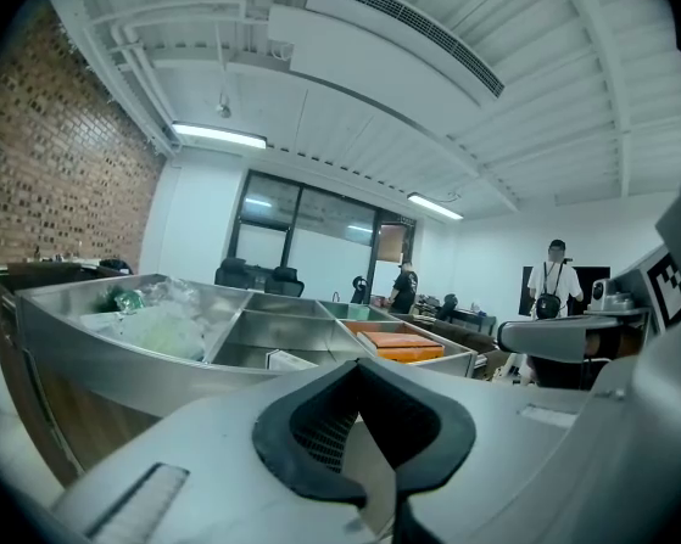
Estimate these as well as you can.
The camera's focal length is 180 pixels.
Judging from the image, how far is the spot at 450,188 from the spot at 329,170, in cm?

193 centimeters

Judging from the image, how far is the spot at 324,208 from the spot at 465,317, in cm?

307 centimeters

Judging from the image, how far is the spot at 310,239 from the spot at 277,162, in cm?

131 centimeters

